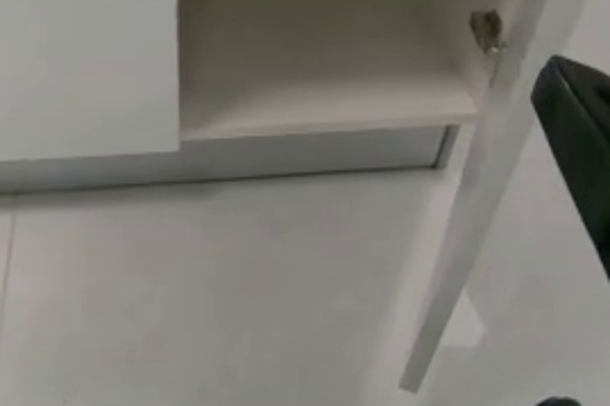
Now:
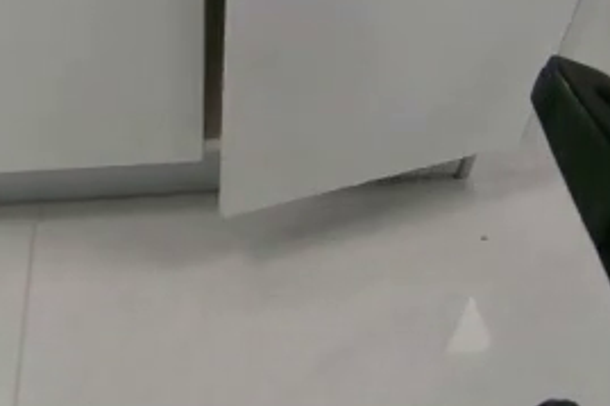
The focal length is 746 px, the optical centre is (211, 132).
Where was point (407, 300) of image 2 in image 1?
[382, 289]
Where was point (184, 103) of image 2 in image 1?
[160, 94]
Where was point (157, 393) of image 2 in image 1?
[132, 381]
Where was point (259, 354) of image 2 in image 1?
[234, 343]
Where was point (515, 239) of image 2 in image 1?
[491, 229]
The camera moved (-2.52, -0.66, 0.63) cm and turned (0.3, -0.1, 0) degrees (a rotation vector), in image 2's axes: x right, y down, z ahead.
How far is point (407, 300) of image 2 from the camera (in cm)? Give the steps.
In image 1: (382, 289)
Lens distortion: small
Corrected for the turn = (382, 289) rotated by (-0.3, 0.1, 0) degrees = (384, 293)
Parallax in x = 384 - 407 = -23 px
Pixels from centre = 384 - 211 = 173 px
Depth = (focal length * move right - pixels from centre * move ahead) / parallax = (746 * (-2.52) - 173 * 0.63) / (-23) = (-1879.92 - 108.99) / (-23) = -1988.91 / (-23) = 86.5 cm
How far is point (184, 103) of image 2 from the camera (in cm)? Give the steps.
In image 1: (160, 94)
Lens distortion: small
Corrected for the turn = (160, 94) rotated by (-0.3, 0.1, 0) degrees = (161, 98)
Parallax in x = 161 - 184 = -23 px
Pixels from centre = 161 - 211 = -50 px
Depth = (focal length * move right - pixels from centre * move ahead) / parallax = (746 * (-2.52) - (-50) * 0.63) / (-23) = (-1879.92 - (-31.5)) / (-23) = -1848.42 / (-23) = 80.4 cm
